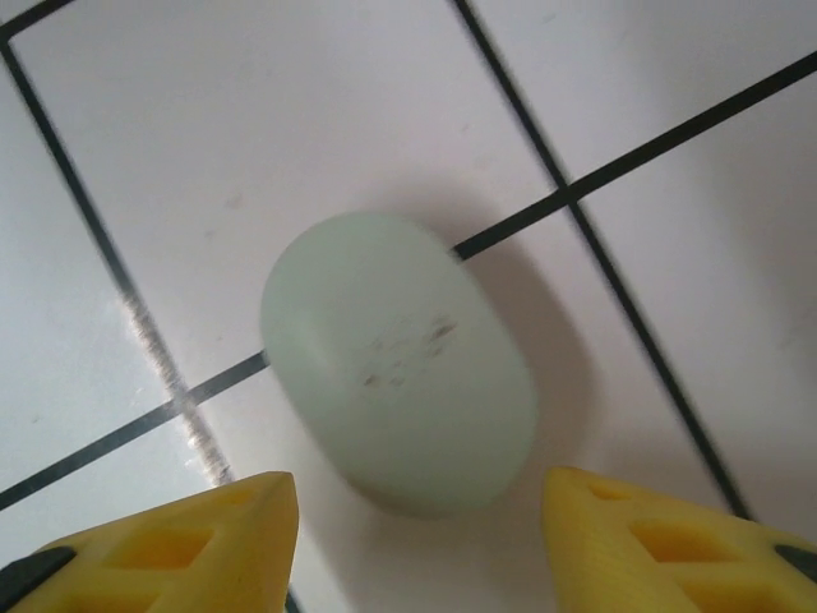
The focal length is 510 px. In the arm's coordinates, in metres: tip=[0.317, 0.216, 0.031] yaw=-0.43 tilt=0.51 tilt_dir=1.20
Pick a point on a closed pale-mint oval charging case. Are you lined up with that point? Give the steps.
Closed pale-mint oval charging case: pixel (396, 364)
Spot straight below the gripper: (419, 498)
Offset right in the image: about -0.004 m
Offset up in the image: about 0.025 m
Image right, in the arm's axes = (cos(yaw), sin(yaw)) = (cos(-0.43), sin(-0.43)) = (0.909, -0.417)
Image up, in the arm's axes = (-sin(yaw), cos(yaw)) = (0.417, 0.909)
Move = offset right * image right + offset up * image up = -0.004 * (0.909, -0.417) + 0.025 * (0.417, 0.909) = (0.007, 0.024) m
Goal = tip + move = (0.317, 0.216) + (0.007, 0.024) = (0.324, 0.240) m
Distance to move = sqrt(0.007^2 + 0.024^2) = 0.025 m
Lined up (within 0.02 m)? 0.025 >= 0.02, so no
